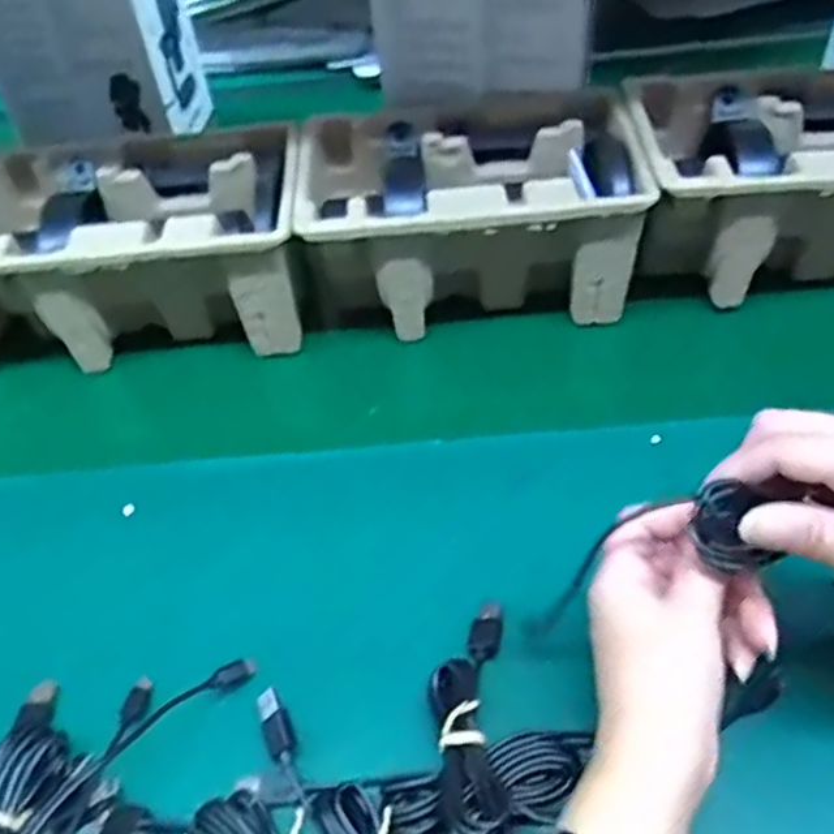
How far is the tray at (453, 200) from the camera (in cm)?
60.0
